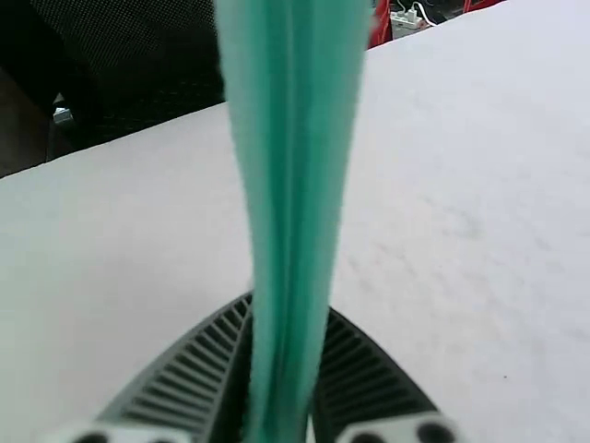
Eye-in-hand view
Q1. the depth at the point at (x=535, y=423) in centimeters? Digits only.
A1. 19.4

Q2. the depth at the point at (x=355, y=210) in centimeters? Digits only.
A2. 29.4

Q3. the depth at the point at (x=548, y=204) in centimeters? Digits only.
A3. 26.3

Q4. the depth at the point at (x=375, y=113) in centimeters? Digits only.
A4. 35.3

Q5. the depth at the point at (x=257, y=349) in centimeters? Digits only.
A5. 10.2

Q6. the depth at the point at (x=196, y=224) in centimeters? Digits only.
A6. 31.9

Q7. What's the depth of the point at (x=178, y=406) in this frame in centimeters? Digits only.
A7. 8.4

